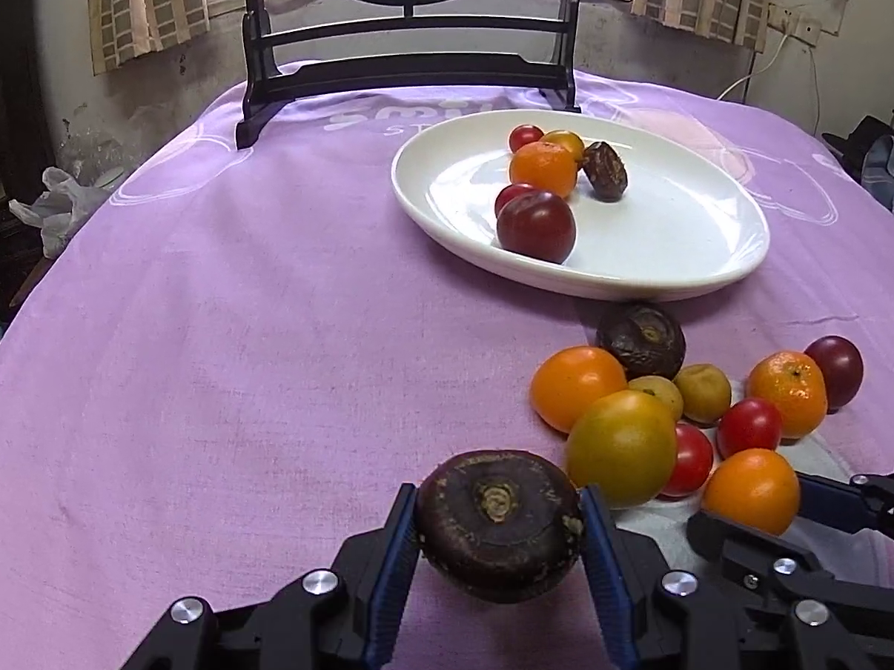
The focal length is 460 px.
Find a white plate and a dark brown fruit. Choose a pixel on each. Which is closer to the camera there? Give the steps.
White plate: at (683, 233), depth ≈ 28.4 cm
Dark brown fruit: at (498, 524), depth ≈ 10.2 cm
Comparison: 10.2 < 28.4
Closer: dark brown fruit
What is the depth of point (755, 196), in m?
0.349
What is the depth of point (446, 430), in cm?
18.3
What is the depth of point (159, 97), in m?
0.764
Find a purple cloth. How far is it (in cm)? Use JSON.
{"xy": [218, 390], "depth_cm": 18.4}
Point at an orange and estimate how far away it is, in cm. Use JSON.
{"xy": [754, 487], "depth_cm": 14.0}
